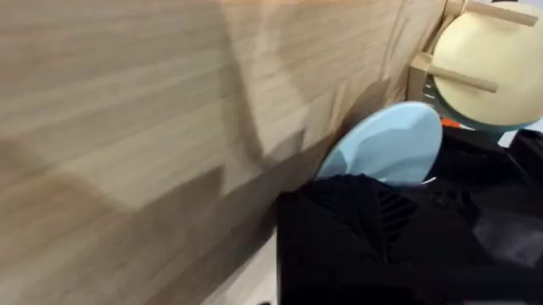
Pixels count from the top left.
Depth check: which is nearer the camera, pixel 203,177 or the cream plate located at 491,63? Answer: Pixel 203,177
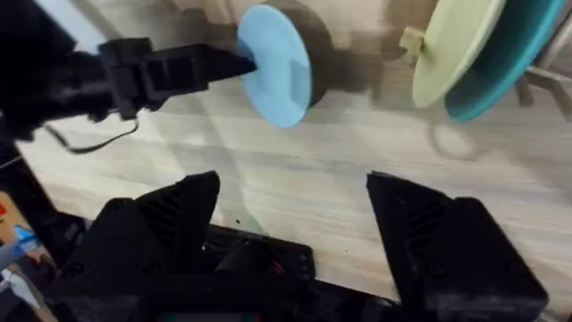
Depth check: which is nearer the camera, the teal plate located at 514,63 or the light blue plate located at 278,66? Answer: The teal plate
